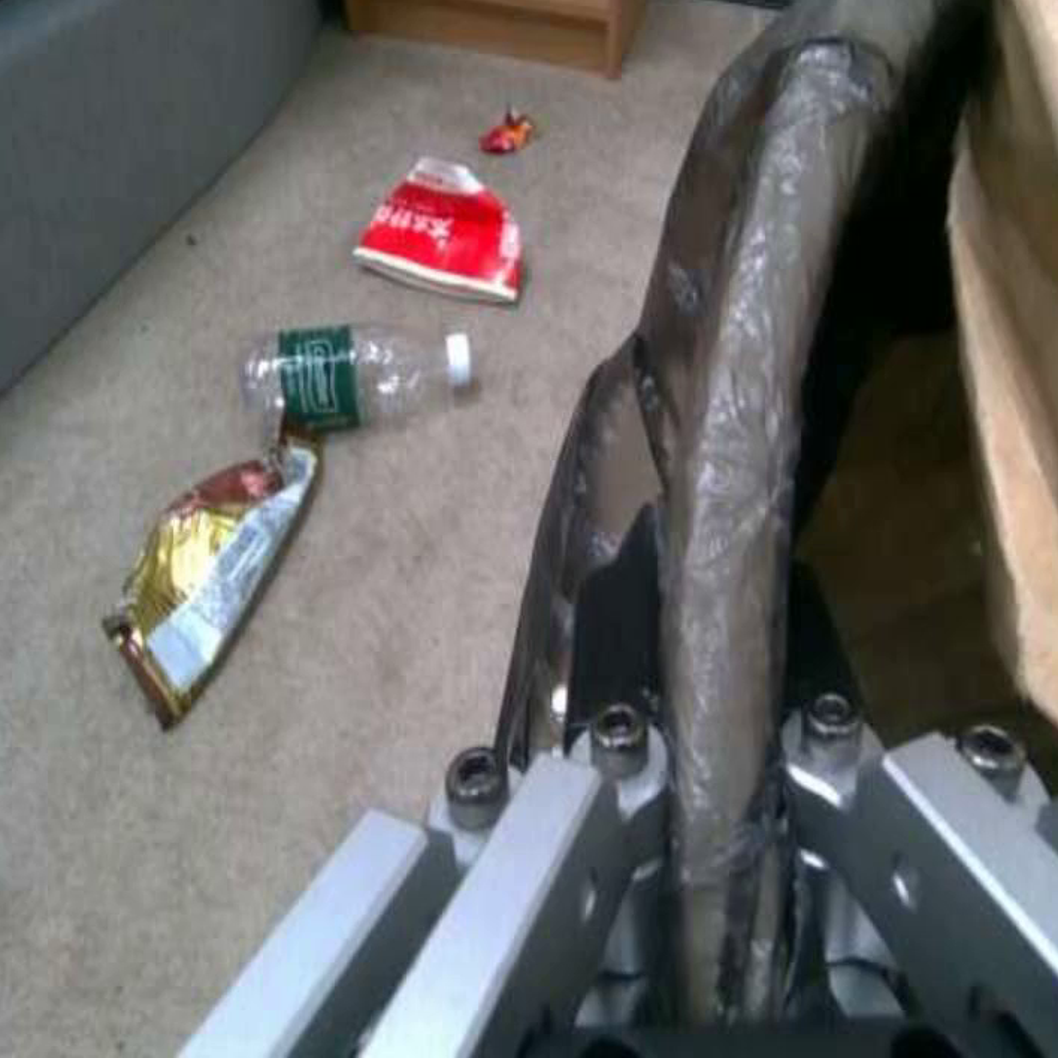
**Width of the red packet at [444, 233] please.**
0.157 m.

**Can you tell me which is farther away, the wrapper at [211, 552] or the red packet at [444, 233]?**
The red packet.

